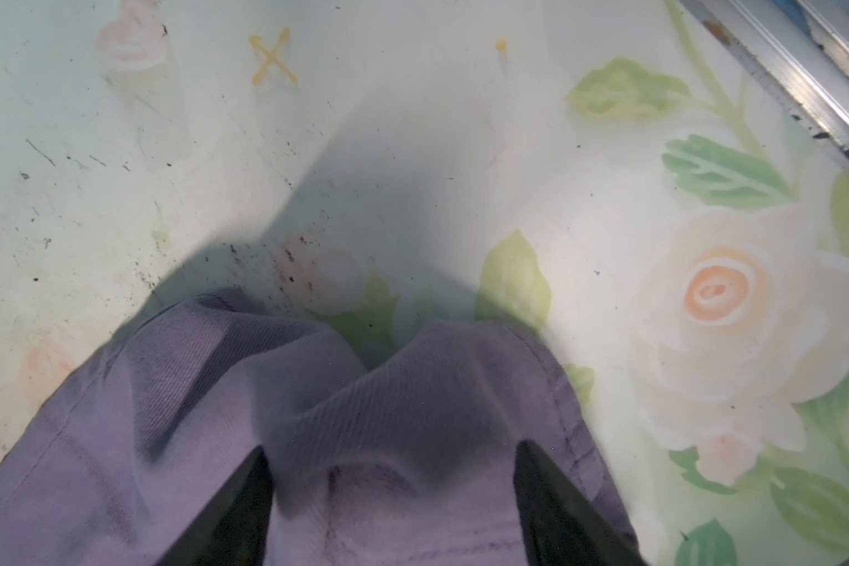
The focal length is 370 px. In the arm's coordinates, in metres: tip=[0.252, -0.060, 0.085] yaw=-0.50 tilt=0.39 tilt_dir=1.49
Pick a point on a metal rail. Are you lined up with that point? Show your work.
Metal rail: pixel (798, 46)
Where the gripper would land: (412, 339)
Error right in the picture ~ 0.172 m
Error up in the picture ~ 0.125 m
Picture right, in the arm's axes = (cos(yaw), sin(yaw)) = (cos(-0.50), sin(-0.50)) = (0.878, -0.479)
Picture up, in the arm's axes = (-sin(yaw), cos(yaw)) = (0.479, 0.878)
Move = error right * picture right + error up * picture up = 0.172 * (0.878, -0.479) + 0.125 * (0.479, 0.878) = (0.211, 0.027) m
New position = tip + move = (0.252, -0.060) + (0.211, 0.027) = (0.463, -0.033) m
Distance to move = sqrt(0.211**2 + 0.027**2) = 0.213 m
Lined up (within 0.02 m)? 0.213 >= 0.02, so no
